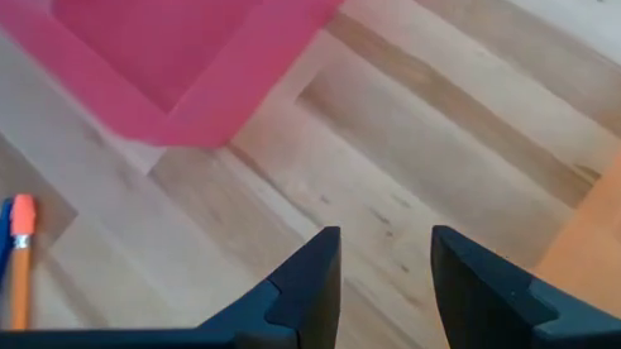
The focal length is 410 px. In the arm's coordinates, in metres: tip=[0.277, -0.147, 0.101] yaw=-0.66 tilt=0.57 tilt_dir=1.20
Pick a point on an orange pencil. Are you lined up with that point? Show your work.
Orange pencil: at (22, 218)
Where the gripper would land: (410, 247)
Offset right in the picture ~ -0.232 m
Offset up in the picture ~ 0.015 m
Picture right, in the arm's axes = (cos(yaw), sin(yaw)) = (cos(-0.66), sin(-0.66)) = (0.790, -0.613)
Picture up, in the arm's axes = (-sin(yaw), cos(yaw)) = (0.613, 0.790)
Move = offset right * picture right + offset up * picture up = -0.232 * (0.790, -0.613) + 0.015 * (0.613, 0.790) = (-0.174, 0.154) m
Goal = tip + move = (0.277, -0.147) + (-0.174, 0.154) = (0.103, 0.007) m
Distance to move = sqrt((-0.174)**2 + 0.154**2) = 0.232 m
Lined up (within 0.02 m)? 0.232 >= 0.02, so no
